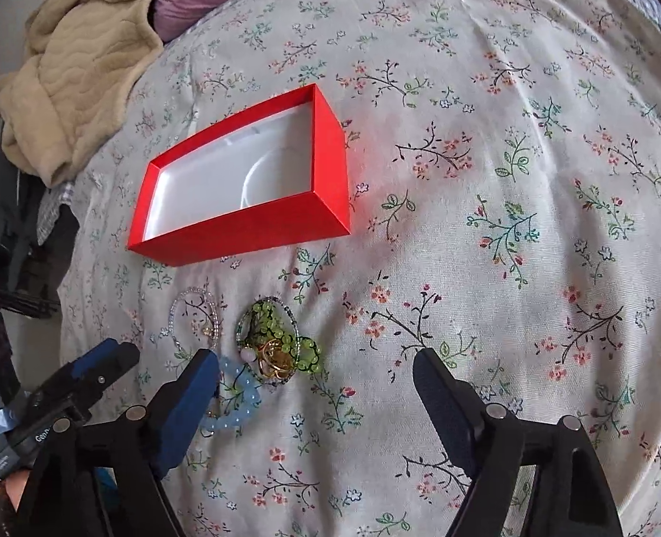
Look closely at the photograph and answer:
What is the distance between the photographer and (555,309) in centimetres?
12.8

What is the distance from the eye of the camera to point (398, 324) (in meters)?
0.162

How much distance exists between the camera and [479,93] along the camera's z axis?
0.174m

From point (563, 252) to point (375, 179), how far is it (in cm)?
13.5

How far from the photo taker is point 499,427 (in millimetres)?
61

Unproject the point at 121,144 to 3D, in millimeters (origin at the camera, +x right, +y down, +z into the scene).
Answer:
(-378, -231, 394)

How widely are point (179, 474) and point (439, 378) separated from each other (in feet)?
0.825

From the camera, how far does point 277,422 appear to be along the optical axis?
17.9 cm

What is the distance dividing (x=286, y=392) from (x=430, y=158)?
18.8cm

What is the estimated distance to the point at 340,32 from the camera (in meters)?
0.242

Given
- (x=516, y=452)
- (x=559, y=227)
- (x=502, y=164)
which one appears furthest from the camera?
(x=502, y=164)

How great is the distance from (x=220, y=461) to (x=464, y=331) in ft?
0.659

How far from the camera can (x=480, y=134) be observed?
167 millimetres

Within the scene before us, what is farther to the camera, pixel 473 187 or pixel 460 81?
pixel 460 81

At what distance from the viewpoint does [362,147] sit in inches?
8.12

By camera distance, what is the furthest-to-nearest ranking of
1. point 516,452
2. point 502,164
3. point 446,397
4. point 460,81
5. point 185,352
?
point 185,352 > point 460,81 > point 502,164 > point 446,397 > point 516,452

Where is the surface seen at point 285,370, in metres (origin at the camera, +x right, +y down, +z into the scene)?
(-0.029, 0.068, 0.184)

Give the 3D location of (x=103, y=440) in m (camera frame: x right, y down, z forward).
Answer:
(-0.061, 0.046, 0.050)

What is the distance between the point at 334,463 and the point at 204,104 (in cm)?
40.3

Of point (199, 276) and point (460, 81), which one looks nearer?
point (460, 81)

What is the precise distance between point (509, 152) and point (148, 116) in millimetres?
489

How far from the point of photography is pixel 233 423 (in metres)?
0.189

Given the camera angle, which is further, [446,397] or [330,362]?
[330,362]
